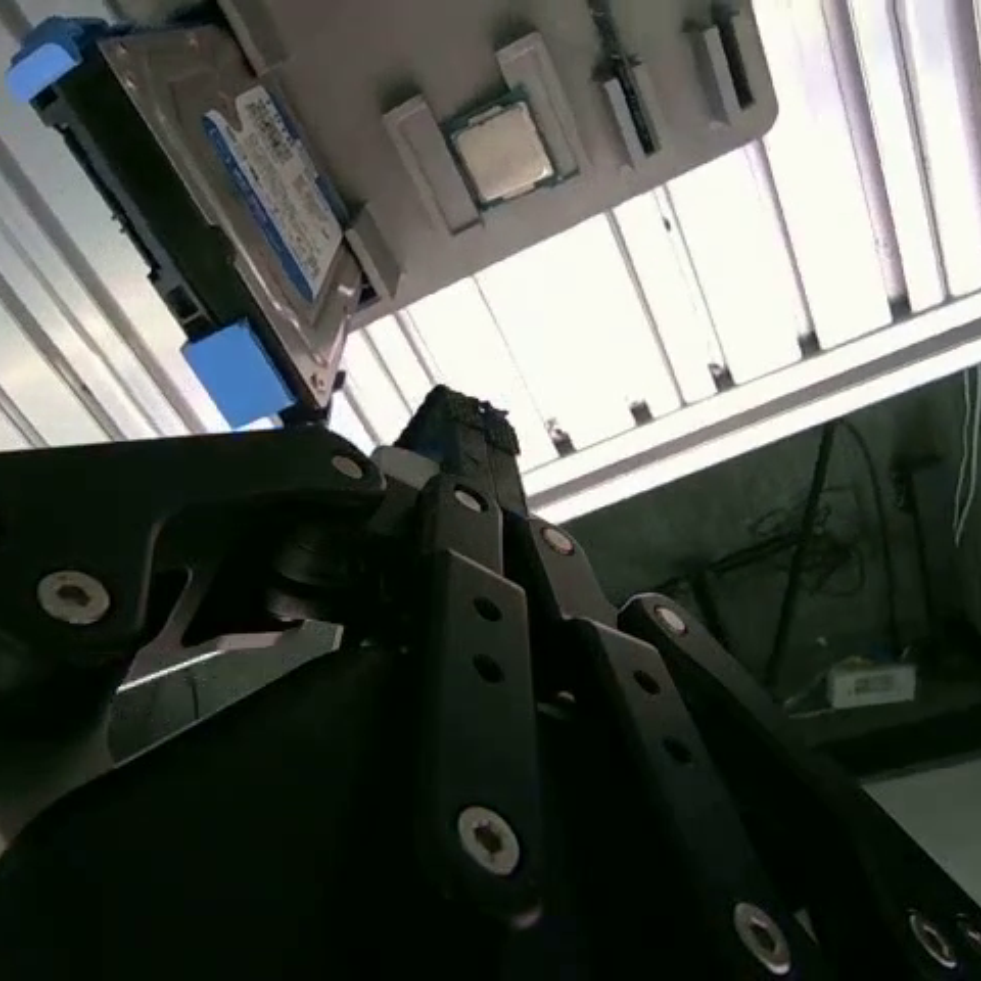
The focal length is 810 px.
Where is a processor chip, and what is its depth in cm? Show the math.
Pixel: (501, 148)
Endpoints: (485, 112), (519, 193)
Size in pixels = sqrt((519 - 485)**2 + (193 - 112)**2) = 88 px
Real size ~ 3.3 cm
Distance = focal length * real size / size in pixels = 810 * 3.3 / 88 = 30.4 cm
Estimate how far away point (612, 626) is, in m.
0.112
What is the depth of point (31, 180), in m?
0.345
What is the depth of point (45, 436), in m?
0.413
